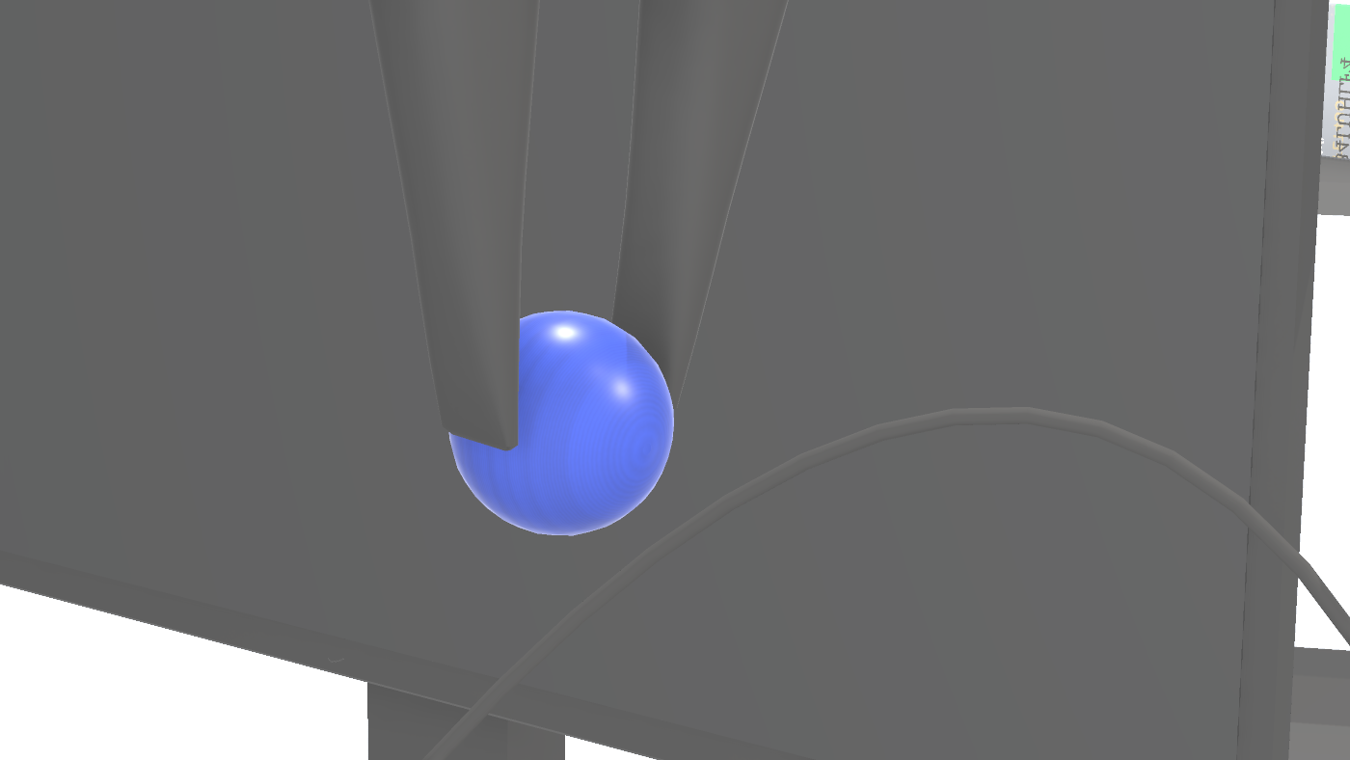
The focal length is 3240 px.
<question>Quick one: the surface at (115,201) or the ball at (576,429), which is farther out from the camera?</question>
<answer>the surface at (115,201)</answer>
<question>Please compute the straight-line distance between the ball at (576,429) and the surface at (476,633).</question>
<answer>0.357 m</answer>
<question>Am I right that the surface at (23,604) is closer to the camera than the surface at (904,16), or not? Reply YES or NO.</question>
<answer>NO</answer>
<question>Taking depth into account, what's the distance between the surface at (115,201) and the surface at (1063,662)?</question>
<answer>0.347 m</answer>
